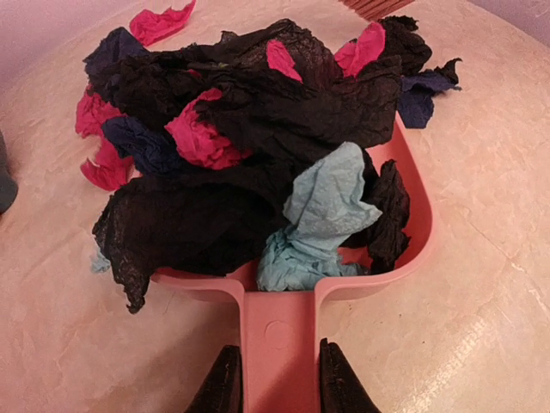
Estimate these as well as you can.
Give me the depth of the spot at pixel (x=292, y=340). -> 85 millimetres
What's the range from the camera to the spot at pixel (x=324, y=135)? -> 95 millimetres
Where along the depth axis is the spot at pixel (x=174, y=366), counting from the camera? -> 137 millimetres
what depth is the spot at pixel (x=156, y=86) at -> 118 millimetres
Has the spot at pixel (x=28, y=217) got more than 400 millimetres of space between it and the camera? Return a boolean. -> False
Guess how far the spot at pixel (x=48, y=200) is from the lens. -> 201 millimetres
